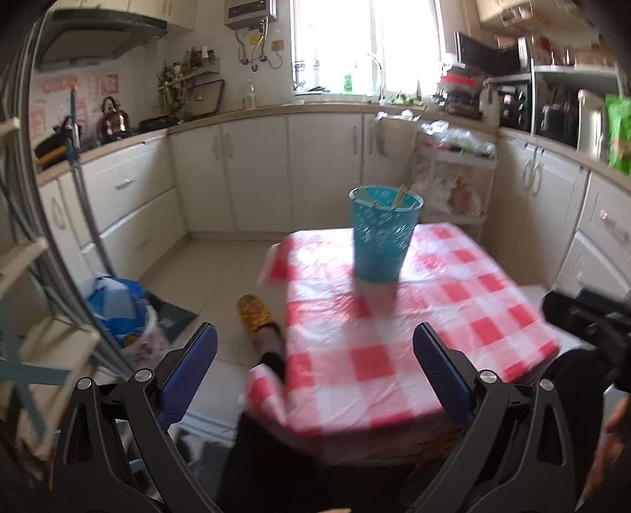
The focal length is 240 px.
Distance from camera to the spot at pixel [201, 312]: does it exceed 78 inches?
no
Tell me the distance between the camera and the spot at pixel [173, 128]. In inches, please. No need to be exact.
44
Distance of the spot at pixel [421, 108] from the lens in inches? No need to be exact.
38
